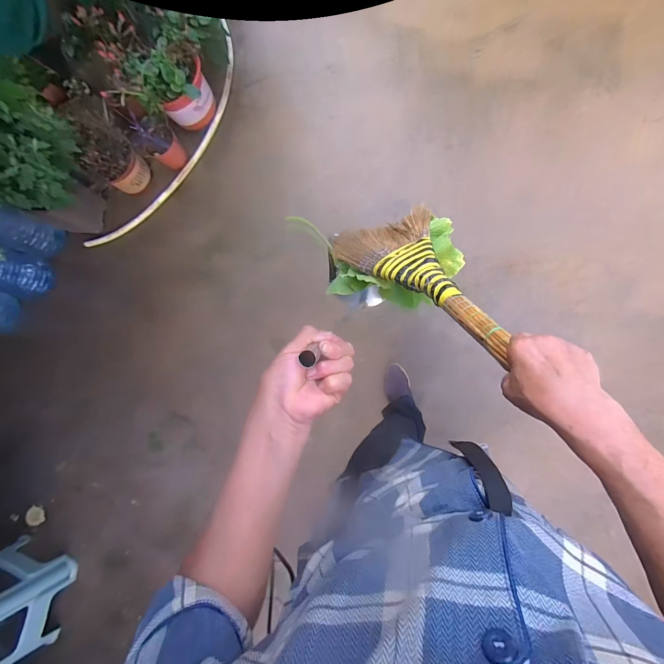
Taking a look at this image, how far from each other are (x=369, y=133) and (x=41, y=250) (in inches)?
68.37

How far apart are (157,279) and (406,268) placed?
60.54 inches

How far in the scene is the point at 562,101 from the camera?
56.93 inches

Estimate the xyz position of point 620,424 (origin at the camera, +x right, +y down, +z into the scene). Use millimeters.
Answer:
(264, 84, 292)

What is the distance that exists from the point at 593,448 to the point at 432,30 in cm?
203.3

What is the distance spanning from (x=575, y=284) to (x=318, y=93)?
1.497m

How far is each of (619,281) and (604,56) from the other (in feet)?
3.432

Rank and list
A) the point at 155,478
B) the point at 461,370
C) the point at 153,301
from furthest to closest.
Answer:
1. the point at 153,301
2. the point at 155,478
3. the point at 461,370

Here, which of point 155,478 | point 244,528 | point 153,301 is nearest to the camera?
point 244,528

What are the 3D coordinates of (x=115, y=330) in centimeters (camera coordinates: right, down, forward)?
(-125.2, -0.7, 184.1)

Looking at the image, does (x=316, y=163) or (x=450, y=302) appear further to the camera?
(x=316, y=163)

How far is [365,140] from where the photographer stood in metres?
1.610

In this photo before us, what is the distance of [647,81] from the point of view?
137.5 cm

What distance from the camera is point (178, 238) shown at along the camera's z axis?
1643mm

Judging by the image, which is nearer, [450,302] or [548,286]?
[450,302]

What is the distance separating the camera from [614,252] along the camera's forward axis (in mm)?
1256

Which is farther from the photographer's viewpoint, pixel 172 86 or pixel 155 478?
pixel 155 478

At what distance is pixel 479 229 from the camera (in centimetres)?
133.8

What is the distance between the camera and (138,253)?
1.723 m

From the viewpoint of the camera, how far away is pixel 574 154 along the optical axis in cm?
138.8

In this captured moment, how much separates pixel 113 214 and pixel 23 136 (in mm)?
450

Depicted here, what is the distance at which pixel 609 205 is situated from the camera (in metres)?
1.260

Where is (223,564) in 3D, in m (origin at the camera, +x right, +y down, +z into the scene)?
(-0.099, 0.213, 0.293)
